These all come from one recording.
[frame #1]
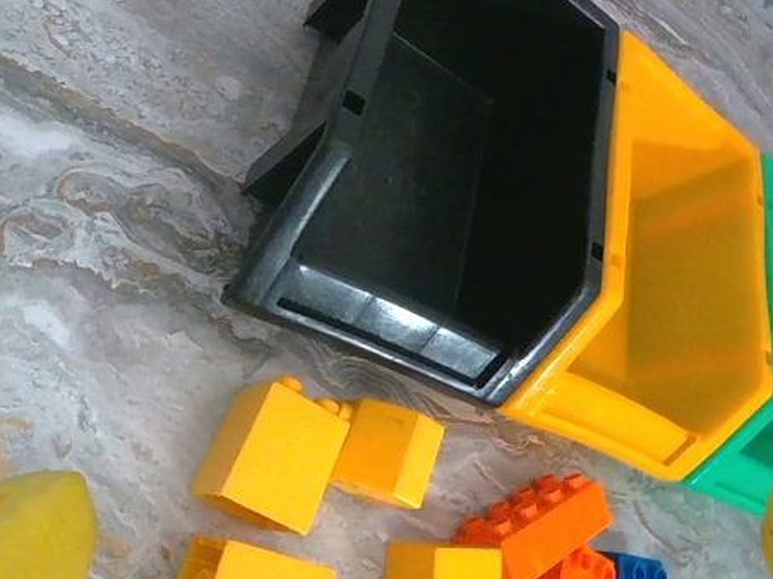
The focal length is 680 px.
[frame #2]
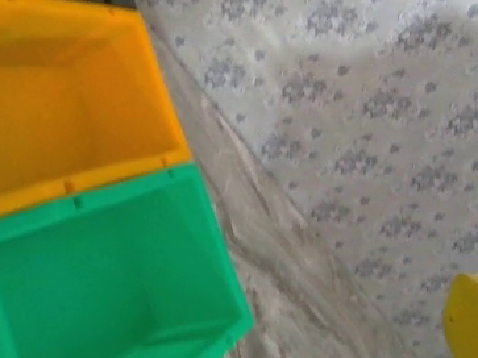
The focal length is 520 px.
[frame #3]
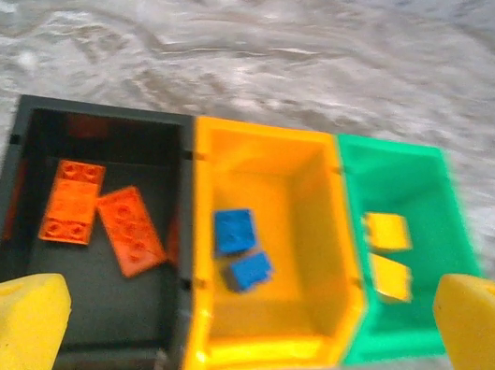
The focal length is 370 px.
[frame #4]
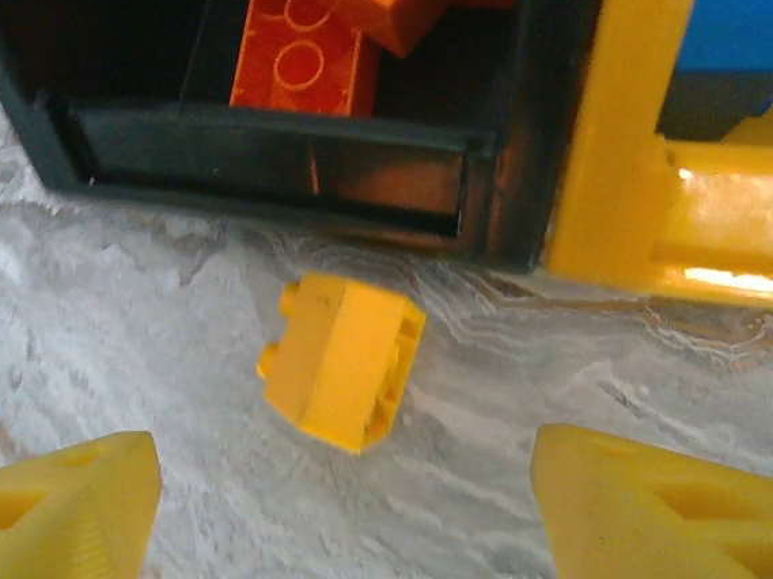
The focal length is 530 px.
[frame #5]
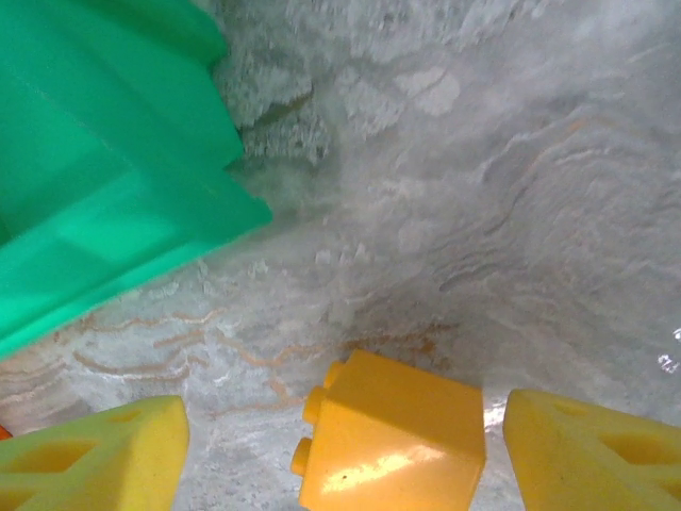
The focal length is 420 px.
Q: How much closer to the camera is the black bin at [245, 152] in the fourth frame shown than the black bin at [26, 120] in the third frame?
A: 128 mm
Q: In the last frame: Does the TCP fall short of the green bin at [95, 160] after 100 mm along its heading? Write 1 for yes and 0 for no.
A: 0
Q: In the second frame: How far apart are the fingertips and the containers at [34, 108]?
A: 308 mm
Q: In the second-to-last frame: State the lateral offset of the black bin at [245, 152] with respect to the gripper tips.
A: 20 mm left
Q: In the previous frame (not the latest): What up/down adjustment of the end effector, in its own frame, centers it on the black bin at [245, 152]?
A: 44 mm up
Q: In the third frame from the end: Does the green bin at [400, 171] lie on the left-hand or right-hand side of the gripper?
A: Right
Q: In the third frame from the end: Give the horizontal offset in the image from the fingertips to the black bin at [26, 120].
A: 146 mm left
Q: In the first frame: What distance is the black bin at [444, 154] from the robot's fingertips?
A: 255 mm
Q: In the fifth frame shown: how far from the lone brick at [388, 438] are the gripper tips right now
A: 11 mm
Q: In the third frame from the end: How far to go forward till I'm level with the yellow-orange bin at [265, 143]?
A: 213 mm
